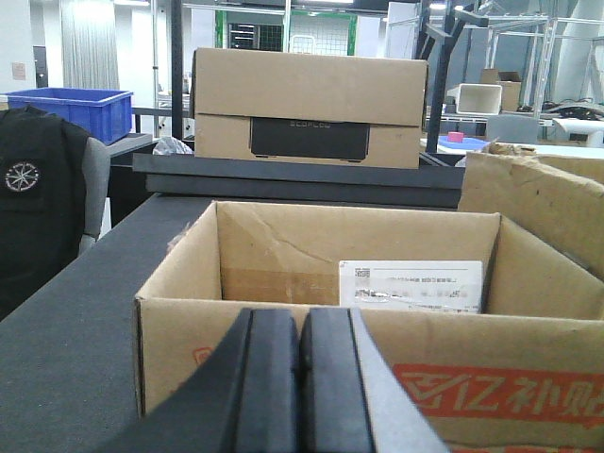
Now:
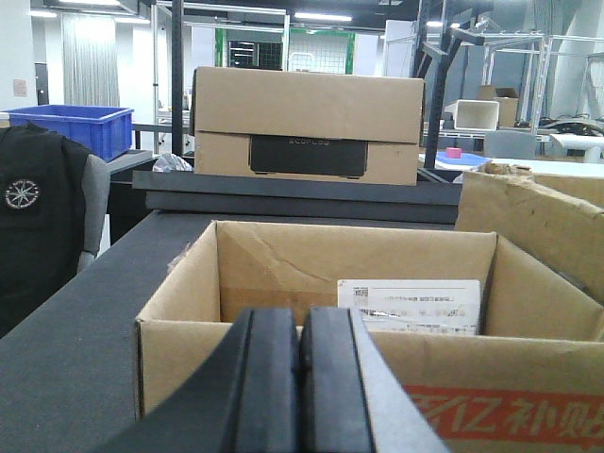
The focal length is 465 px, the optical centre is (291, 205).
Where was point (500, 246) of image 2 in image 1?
[504, 227]
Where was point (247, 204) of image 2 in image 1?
[248, 187]
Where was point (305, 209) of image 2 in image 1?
[306, 193]
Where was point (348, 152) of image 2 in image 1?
[350, 135]
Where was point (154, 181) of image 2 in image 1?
[154, 164]
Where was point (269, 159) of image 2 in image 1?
[270, 142]
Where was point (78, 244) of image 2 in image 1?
[79, 228]
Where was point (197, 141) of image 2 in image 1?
[197, 123]
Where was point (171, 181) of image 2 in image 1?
[171, 164]
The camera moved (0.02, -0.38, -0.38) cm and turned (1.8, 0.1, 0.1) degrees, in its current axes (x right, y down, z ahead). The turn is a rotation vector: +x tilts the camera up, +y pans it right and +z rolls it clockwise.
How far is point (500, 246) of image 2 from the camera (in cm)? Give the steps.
Match in image 1: (504, 227)
Lens distortion: small
Without the rotation = (504, 227) rotated by (-1.8, -0.1, -0.1) degrees = (503, 241)
Parallax in y = 241 - 246 = -5 px, too small to triangulate
Estimated depth ≈ 37.0 cm
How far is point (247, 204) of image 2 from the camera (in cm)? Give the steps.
Match in image 1: (248, 187)
Lens distortion: small
Without the rotation = (248, 187) rotated by (-1.8, -0.1, -0.1) degrees = (247, 202)
Parallax in y = 202 - 204 = -2 px, too small to triangulate
Estimated depth ≈ 93.9 cm
